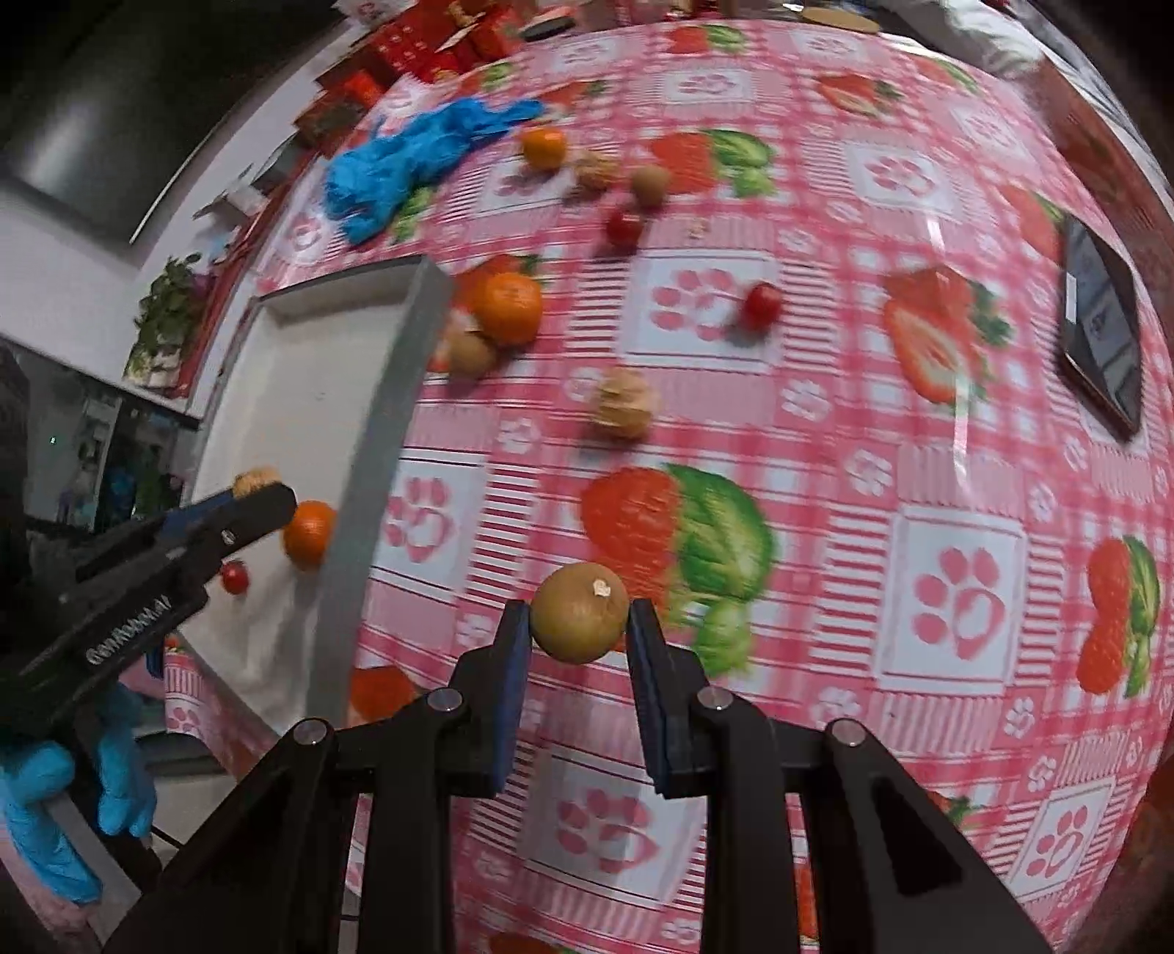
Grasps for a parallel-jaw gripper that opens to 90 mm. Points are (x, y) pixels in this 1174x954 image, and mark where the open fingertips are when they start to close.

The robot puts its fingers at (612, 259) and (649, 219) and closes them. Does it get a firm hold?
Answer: Yes

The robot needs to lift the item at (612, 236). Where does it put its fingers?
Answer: [[588, 250], [666, 225]]

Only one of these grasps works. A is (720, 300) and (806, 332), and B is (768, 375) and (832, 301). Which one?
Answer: A

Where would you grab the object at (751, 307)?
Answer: [[718, 312], [805, 319]]

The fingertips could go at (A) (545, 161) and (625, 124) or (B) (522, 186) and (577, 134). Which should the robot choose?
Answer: B

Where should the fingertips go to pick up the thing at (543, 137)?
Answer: [[499, 185], [600, 134]]

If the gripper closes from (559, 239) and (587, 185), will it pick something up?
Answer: No

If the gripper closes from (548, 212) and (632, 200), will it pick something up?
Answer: No

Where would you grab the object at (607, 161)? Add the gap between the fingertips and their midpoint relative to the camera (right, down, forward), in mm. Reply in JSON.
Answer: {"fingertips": [[561, 189], [643, 172]], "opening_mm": 54, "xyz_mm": [16, -202, 231]}

